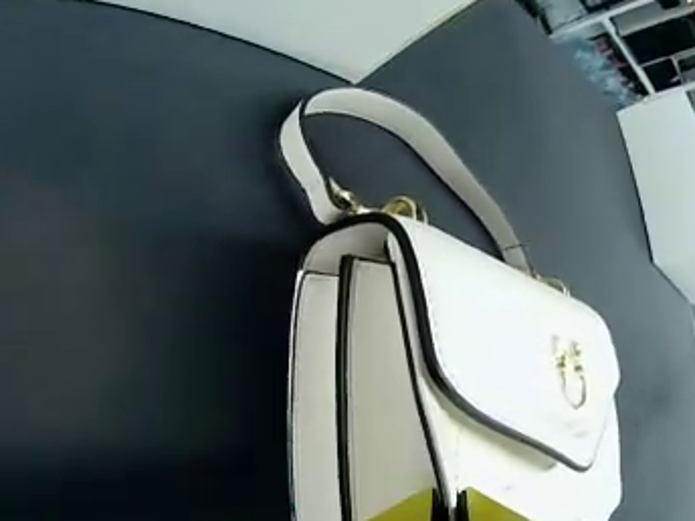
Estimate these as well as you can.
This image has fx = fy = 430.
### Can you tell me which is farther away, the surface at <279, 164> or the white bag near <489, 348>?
surface at <279, 164>

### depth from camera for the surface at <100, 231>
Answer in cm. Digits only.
13.7

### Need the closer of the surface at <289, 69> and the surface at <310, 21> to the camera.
surface at <310, 21>

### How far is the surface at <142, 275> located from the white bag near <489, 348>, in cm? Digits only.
12.0

